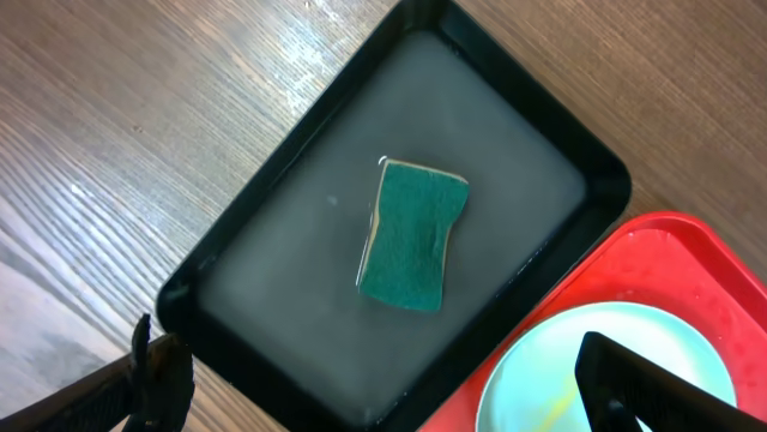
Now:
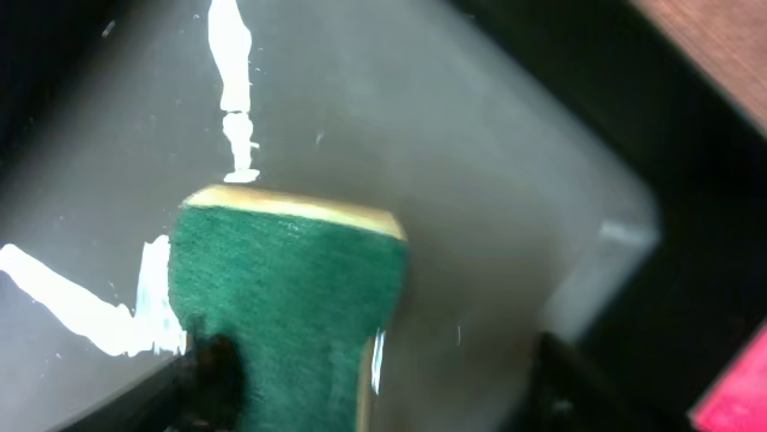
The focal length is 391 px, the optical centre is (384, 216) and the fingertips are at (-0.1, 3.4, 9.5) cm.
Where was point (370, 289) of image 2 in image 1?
[454, 200]
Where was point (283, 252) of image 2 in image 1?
[423, 183]
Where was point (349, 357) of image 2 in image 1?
[442, 230]
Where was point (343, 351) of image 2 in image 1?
[440, 227]
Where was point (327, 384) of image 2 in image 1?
[433, 240]
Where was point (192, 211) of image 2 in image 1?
[393, 165]
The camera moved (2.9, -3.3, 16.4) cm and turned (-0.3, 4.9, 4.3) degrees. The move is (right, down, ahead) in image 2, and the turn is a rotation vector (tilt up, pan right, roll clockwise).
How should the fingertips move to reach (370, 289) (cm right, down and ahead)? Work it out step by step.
Same point in image 1: (454, 200)
Lens distortion: small
With the camera's turn undone = (454, 200) rotated by (0.3, -4.9, -4.3) degrees = (419, 194)
Disparity in y = 194 - 289 = -95 px
Pixels from centre = 194 - 216 = -22 px
Depth = (focal length * move down - pixels from centre * move ahead) / disparity = (391 * (-3.3) - (-22) * 16.4) / (-95) = (-1290.3 - (-360.8)) / (-95) = -929.5 / (-95) = 9.8 cm
Right of the camera = (x - centre x) * depth / focal length = (370 - 384) * 9.8 / 391 = -0.4 cm
Down from the camera = (y - centre y) * depth / focal length = (289 - 216) * 9.8 / 391 = 1.8 cm
Offset = (right, down, depth) - fingertips = (-0.4, 1.8, 9.8) - (-0.1, 3.4, 9.5) = (-0.3, -1.6, 0.3) cm
If I closed now, would that point be between the fingertips? maybe
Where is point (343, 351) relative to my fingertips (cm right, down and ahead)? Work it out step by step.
Same point in image 1: (440, 227)
Lens distortion: small
With the camera's turn undone = (440, 227) rotated by (0.3, -4.9, -4.3) degrees = (407, 222)
Disparity in y = 222 - 351 = -129 px
Pixels from centre = 222 - 216 = 6 px
Depth = (focal length * move down - pixels from centre * move ahead) / disparity = (391 * (-3.3) - 6 * 16.4) / (-129) = (-1290.3 - 98.4) / (-129) = -1388.7 / (-129) = 10.8 cm
Right of the camera = (x - centre x) * depth / focal length = (343 - 384) * 10.8 / 391 = -1.1 cm
Down from the camera = (y - centre y) * depth / focal length = (351 - 216) * 10.8 / 391 = 3.7 cm
Offset = (right, down, depth) - fingertips = (-1.1, 3.7, 10.8) - (-0.1, 3.4, 9.5) = (-1.0, 0.3, 1.3) cm
If I closed now, would that point be between the fingertips? maybe
